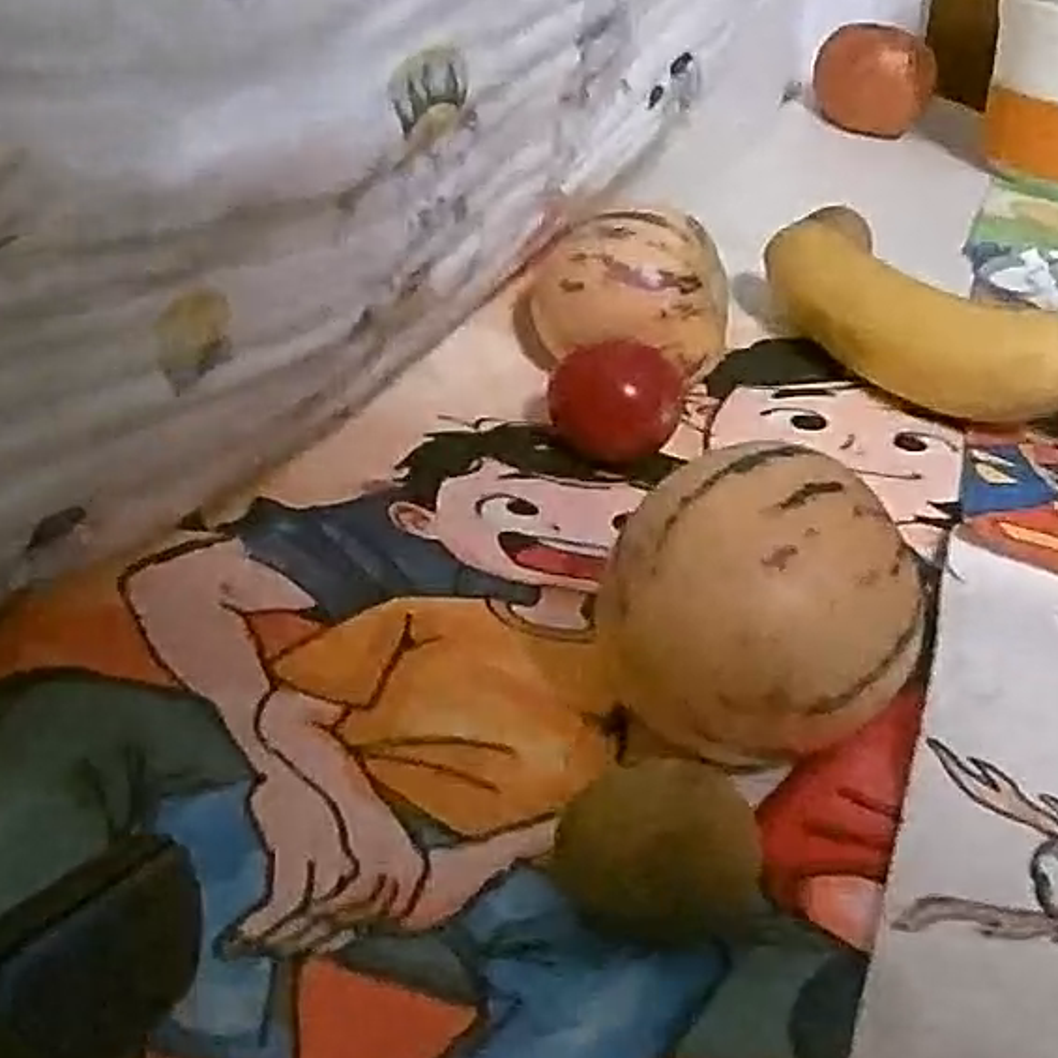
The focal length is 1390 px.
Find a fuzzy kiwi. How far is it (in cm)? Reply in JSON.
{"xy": [661, 837], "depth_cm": 18.4}
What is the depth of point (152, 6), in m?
0.18
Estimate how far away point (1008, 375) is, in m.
0.36
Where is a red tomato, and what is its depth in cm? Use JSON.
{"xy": [615, 399], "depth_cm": 31.9}
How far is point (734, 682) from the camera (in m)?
0.21
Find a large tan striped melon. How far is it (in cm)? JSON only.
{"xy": [761, 602], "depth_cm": 20.9}
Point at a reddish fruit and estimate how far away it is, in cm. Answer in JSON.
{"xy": [871, 79], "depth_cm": 67.8}
